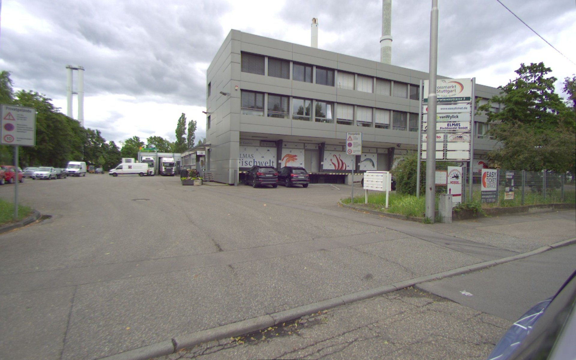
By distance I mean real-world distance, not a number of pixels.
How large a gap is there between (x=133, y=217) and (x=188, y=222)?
1.91 meters

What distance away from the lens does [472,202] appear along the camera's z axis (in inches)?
411

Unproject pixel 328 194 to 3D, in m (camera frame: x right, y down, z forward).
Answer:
(2.82, 1.08, 18.98)

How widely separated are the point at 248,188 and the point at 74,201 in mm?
10653

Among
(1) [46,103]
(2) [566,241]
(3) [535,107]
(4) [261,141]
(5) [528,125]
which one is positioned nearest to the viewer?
(2) [566,241]

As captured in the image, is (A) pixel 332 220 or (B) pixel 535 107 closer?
(A) pixel 332 220

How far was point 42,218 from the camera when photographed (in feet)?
29.6

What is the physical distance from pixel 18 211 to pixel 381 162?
109ft

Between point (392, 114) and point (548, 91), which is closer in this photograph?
point (548, 91)

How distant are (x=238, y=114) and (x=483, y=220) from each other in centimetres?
1933

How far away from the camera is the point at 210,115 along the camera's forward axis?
108ft

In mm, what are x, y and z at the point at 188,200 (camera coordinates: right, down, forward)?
(-4472, 1087, 13990)

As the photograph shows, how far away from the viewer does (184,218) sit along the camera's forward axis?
911 centimetres

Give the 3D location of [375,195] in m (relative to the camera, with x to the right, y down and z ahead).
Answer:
(4.53, 0.91, 14.73)

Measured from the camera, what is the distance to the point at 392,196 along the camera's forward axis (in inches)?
511

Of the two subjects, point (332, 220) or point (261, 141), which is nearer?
point (332, 220)

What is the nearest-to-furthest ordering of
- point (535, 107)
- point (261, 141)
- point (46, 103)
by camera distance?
point (535, 107) < point (261, 141) < point (46, 103)

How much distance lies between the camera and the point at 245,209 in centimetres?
1132

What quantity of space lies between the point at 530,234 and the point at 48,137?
8523cm

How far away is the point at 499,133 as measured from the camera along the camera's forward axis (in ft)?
68.0

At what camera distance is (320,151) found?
3184cm

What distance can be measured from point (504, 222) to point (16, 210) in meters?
15.3

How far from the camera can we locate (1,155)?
162 ft
